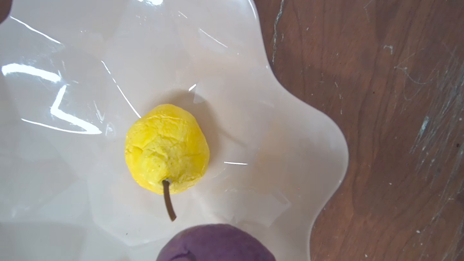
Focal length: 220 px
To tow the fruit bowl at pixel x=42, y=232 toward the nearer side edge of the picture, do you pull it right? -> no
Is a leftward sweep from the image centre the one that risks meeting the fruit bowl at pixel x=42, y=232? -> yes
